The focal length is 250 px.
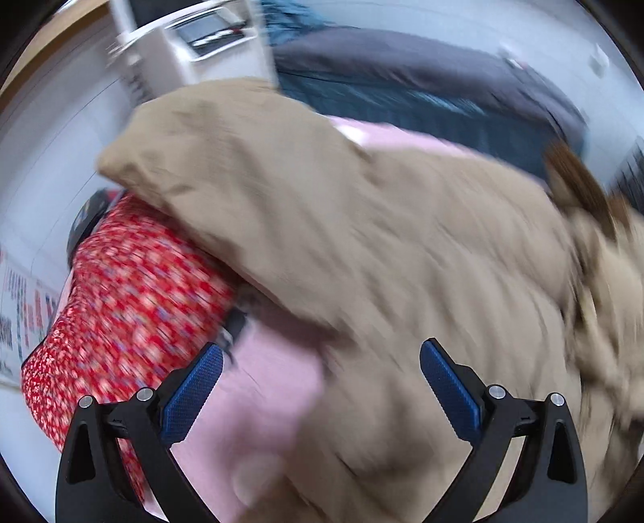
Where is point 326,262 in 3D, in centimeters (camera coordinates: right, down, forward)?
(0.3, -0.4, 18.3)

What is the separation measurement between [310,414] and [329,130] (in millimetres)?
267

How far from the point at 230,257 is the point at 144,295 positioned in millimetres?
94

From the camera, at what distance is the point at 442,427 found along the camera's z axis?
13.6 centimetres

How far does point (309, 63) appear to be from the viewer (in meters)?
0.789

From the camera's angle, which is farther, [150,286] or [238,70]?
[238,70]

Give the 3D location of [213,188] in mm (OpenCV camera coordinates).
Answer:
(-87, -63, 176)

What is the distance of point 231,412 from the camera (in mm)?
202

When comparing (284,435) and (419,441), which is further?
(284,435)

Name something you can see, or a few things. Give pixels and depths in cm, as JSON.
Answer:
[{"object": "pink cover", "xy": [273, 394], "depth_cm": 20.9}, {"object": "red floral garment", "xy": [133, 305], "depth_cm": 16.9}]

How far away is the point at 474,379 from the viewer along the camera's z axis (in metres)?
0.070

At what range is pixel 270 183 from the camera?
0.572 feet

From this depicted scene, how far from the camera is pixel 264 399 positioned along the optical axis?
20.7 cm

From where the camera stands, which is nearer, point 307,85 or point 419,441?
point 419,441

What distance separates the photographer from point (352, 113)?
922 millimetres

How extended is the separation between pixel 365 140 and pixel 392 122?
2.139ft

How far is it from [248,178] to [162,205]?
8.8 centimetres

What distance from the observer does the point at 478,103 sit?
22.21 inches
